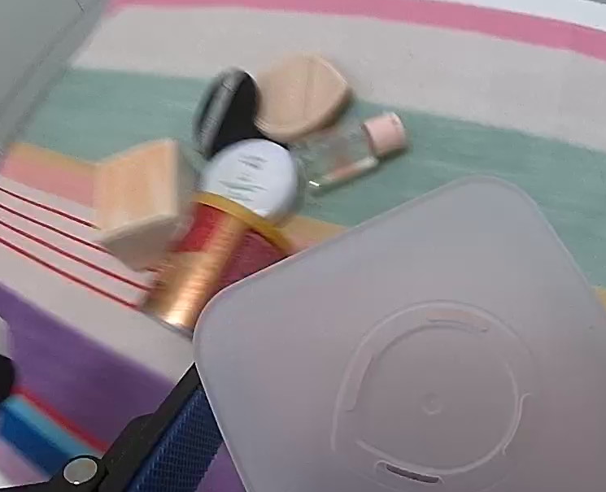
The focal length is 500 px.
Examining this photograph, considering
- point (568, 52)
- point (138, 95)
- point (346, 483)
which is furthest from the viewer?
point (138, 95)

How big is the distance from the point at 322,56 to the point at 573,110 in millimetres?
171

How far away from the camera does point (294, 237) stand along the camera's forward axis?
0.881ft

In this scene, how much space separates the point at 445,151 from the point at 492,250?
18.7 cm

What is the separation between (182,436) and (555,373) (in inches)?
2.91

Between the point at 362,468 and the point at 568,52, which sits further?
the point at 568,52

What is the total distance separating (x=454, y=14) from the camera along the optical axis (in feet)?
1.04

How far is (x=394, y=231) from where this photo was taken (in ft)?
0.33

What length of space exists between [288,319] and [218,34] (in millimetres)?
331

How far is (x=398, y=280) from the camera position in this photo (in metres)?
0.10

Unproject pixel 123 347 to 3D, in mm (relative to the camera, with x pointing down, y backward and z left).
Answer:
(56, -267, 104)

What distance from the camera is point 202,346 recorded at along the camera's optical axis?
10.3cm

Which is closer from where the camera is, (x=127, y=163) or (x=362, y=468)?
(x=362, y=468)

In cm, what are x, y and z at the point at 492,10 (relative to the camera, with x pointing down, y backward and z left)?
(-17.1, -31.2, -12.9)

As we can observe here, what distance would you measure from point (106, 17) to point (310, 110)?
11.64 inches

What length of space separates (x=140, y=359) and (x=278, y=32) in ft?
0.81

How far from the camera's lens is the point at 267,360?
0.10 meters

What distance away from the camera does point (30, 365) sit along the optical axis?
28.0 cm

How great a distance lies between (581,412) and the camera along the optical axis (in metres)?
0.08

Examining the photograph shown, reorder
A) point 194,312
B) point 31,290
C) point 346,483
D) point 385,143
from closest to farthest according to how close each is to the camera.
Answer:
point 346,483
point 194,312
point 385,143
point 31,290

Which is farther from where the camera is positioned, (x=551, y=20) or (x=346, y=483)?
(x=551, y=20)

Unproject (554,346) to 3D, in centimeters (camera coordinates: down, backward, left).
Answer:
(2.0, -8.4, -4.6)

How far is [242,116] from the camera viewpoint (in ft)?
0.95
